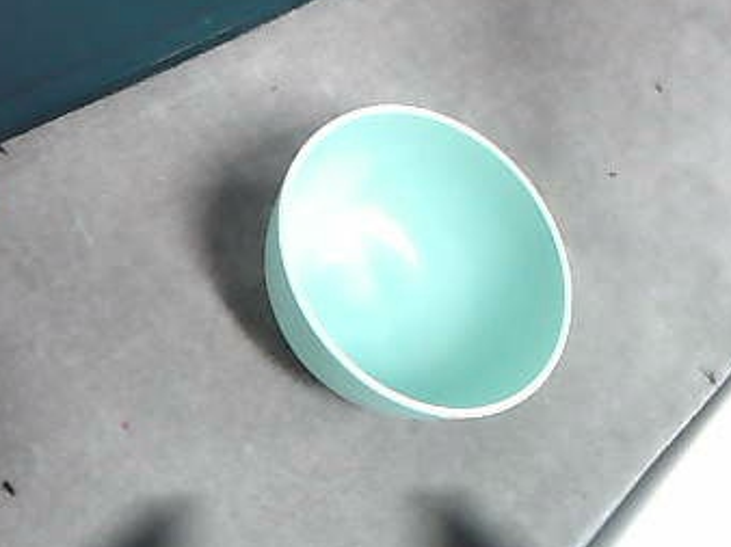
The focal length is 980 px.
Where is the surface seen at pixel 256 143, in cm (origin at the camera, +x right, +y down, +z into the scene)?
(-4.5, -5.4, 40.6)

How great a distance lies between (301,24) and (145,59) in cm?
8.3

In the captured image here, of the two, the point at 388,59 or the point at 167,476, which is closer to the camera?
the point at 167,476

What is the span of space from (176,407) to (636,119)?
11.88 inches

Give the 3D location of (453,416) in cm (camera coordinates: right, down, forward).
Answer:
(2.9, 4.8, 33.3)

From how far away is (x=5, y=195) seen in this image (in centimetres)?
34.5

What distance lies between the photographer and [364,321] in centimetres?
39.7

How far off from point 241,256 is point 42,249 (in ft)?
0.251

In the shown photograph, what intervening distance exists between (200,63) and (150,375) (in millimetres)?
138

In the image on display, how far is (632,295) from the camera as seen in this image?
0.473m

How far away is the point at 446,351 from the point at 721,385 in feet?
0.540

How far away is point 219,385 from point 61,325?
61 mm

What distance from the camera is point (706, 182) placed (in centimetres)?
52.9

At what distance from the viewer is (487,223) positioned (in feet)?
1.311

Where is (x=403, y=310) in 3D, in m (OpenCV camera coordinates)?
(0.016, 0.015, 0.405)

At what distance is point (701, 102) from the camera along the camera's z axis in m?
0.553

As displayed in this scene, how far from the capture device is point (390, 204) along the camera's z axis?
415 millimetres

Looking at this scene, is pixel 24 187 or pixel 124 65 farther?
pixel 124 65

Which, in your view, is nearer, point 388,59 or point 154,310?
point 154,310

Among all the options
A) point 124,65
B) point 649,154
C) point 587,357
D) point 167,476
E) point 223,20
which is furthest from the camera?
point 649,154

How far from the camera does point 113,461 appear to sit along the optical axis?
32.8 centimetres

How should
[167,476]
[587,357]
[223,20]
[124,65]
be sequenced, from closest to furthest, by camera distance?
1. [167,476]
2. [124,65]
3. [223,20]
4. [587,357]

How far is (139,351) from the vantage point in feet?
1.139
